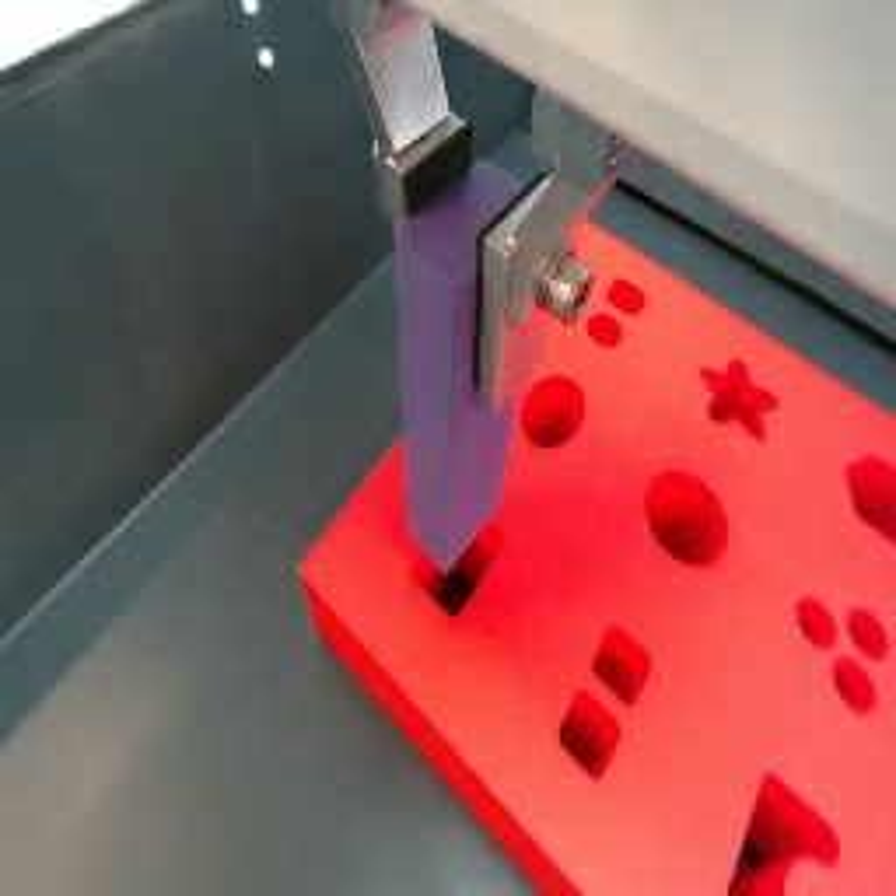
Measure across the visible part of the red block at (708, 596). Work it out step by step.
Actual size ~ 23.8 cm
Edge pixels: (498, 836), (874, 407)
Size in pixels = sqrt((874 - 498)**2 + (836 - 407)**2) = 570 px
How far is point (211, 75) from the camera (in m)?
0.26
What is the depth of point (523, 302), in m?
0.12
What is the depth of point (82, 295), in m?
0.24
